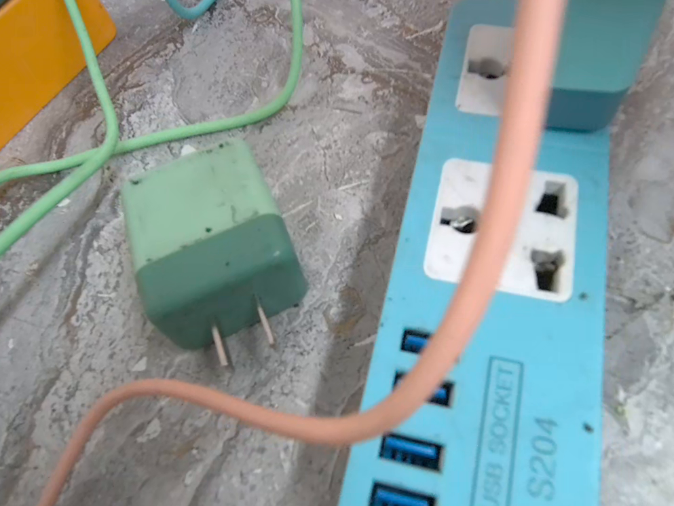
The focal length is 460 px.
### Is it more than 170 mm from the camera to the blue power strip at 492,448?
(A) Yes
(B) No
B

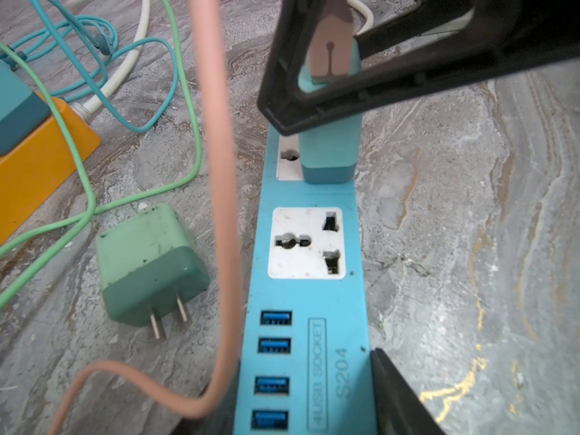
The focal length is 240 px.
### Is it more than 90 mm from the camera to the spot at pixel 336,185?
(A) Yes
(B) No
A

